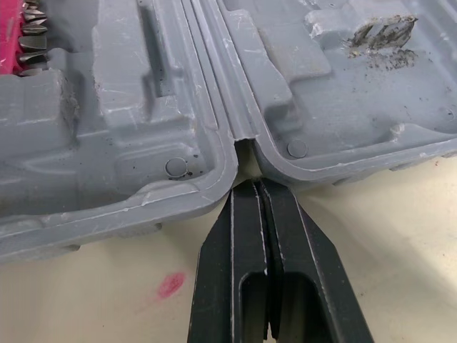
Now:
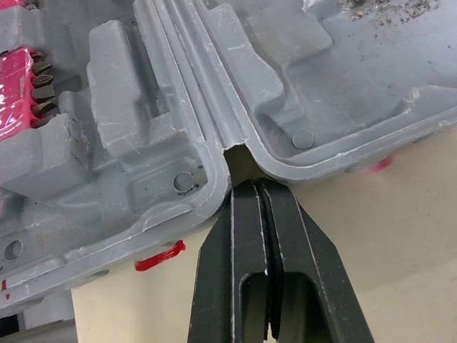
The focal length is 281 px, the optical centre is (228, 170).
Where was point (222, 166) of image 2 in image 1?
moved
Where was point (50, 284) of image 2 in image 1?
moved
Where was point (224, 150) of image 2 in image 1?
moved
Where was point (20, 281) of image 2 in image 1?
out of view
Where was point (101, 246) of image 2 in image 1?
moved
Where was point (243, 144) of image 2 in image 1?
moved
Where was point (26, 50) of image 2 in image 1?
out of view
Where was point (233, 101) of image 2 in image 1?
moved
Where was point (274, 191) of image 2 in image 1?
on the gripper
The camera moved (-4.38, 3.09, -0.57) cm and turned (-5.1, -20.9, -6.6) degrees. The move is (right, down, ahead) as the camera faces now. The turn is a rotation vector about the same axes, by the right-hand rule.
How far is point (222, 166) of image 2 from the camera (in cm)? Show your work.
Same point in image 1: it moved, so can't triangulate
Depth by eye ~ 8.4 cm
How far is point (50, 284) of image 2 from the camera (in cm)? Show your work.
Same point in image 1: it moved, so can't triangulate
Depth by eye ~ 8.3 cm
